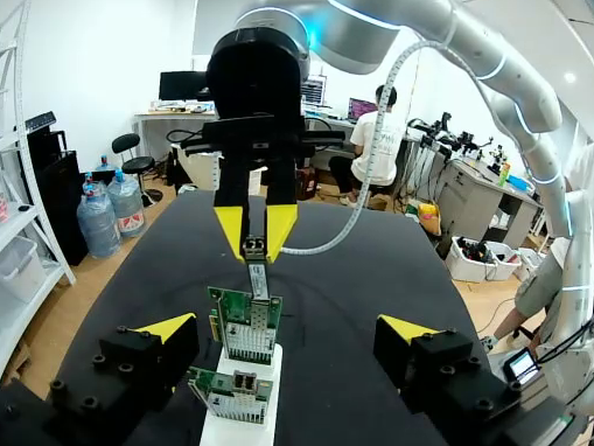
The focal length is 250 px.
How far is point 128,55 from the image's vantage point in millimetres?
1606

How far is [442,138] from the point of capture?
170.0 centimetres

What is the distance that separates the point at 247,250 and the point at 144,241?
1.294 feet

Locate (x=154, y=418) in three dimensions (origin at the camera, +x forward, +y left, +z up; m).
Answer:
(0.180, 0.163, -0.228)

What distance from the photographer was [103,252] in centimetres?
128.5

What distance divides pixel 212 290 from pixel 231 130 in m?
0.136

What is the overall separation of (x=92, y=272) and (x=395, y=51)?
138.28 inches

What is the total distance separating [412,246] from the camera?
55.4cm

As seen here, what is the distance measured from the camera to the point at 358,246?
52.6 centimetres

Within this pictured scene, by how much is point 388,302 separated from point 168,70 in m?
3.419

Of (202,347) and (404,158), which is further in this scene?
(404,158)

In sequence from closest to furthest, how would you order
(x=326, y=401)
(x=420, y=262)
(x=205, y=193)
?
(x=326, y=401) → (x=420, y=262) → (x=205, y=193)

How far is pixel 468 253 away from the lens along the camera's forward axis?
1.546 meters

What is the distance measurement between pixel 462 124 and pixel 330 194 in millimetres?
2008

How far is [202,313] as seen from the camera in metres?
0.330

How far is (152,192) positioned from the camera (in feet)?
6.936

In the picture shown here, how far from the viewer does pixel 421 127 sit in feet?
6.631

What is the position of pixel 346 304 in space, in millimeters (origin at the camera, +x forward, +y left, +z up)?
(387, -82, -134)

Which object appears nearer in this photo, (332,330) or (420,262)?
(332,330)

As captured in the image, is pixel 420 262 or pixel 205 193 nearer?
pixel 420 262

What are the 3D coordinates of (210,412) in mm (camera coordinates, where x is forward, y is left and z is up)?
(194, 91, -204)

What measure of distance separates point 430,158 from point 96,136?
319.0 centimetres

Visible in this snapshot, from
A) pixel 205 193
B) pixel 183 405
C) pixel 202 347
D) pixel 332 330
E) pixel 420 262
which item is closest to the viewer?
pixel 183 405
